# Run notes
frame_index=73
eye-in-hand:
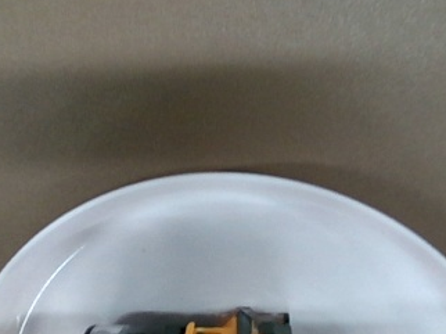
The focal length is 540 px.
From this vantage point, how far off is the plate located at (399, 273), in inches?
Roughly 6.5 inches from the viewpoint.

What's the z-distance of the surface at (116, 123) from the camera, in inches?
Its depth is about 6.7 inches.

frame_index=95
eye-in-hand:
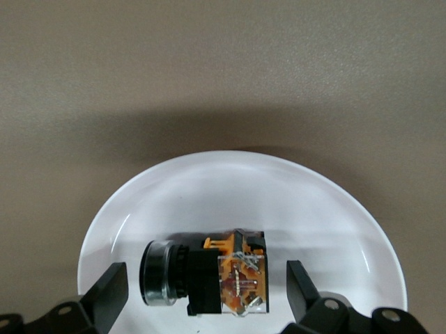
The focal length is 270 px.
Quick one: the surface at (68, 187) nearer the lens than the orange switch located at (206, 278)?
nope

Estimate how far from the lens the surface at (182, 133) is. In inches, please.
Depth: 6.0 inches.

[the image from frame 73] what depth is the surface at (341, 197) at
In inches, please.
The surface at (341, 197) sits about 6.0 inches away.

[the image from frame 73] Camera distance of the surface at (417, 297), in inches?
I'd say 6.6 inches.

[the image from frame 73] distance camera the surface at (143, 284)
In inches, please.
Looks like 7.0 inches.

